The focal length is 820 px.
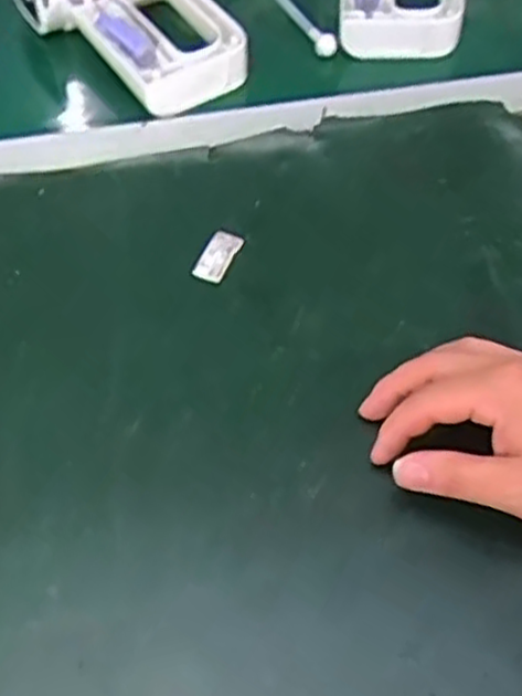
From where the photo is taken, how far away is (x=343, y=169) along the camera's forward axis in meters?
0.49

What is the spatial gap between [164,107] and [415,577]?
1.110 feet

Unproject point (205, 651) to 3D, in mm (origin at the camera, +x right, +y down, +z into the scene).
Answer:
(-22, 120, 316)

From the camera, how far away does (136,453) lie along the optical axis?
0.38m

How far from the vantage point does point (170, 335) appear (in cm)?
42.3

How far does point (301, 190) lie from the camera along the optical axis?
1.582 ft

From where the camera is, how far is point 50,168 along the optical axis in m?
0.50

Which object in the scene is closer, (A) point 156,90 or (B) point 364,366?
(B) point 364,366

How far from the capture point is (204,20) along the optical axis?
1.911 feet

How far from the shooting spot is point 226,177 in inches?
19.28

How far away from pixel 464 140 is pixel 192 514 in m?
0.29

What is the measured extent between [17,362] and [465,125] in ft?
0.99

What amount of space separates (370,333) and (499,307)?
6.8 centimetres

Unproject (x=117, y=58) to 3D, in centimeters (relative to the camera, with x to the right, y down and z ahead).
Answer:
(-8.8, -17.8, 53.8)

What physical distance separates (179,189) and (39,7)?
19.5 cm

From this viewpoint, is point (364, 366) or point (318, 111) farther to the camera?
point (318, 111)

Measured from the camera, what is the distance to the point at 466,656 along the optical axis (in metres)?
0.31

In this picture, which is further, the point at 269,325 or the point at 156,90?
the point at 156,90

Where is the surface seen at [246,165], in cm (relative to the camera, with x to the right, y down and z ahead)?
(-0.8, -10.6, 49.2)

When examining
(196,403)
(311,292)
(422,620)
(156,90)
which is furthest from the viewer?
(156,90)

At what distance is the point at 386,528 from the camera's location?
1.151ft

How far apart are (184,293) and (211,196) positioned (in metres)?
0.07

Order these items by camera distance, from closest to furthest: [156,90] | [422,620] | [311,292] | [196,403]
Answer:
[422,620]
[196,403]
[311,292]
[156,90]
